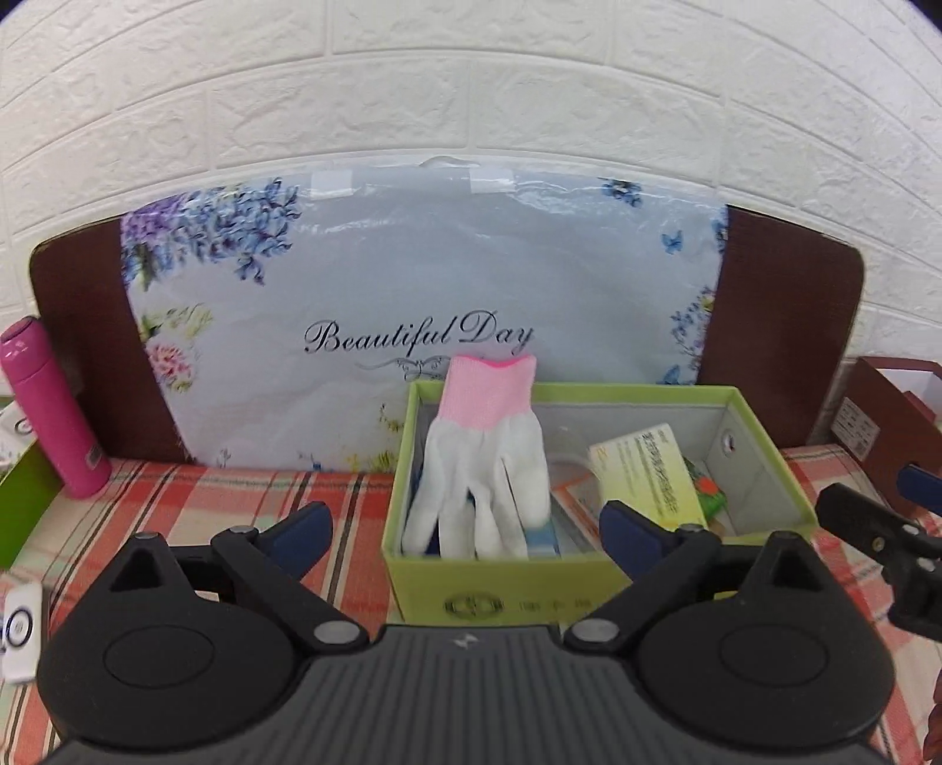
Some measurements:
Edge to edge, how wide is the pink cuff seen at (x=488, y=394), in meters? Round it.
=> I'd estimate 0.06 m.
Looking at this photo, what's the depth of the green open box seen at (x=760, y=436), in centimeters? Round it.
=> 29 cm, roughly.
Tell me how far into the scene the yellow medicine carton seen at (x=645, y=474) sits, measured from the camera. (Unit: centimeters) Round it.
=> Somewhere near 29 cm.
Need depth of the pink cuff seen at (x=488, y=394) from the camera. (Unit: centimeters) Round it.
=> Depth: 31 cm.
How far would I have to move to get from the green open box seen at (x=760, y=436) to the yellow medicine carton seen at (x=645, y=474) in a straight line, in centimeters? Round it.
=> Roughly 11 cm.
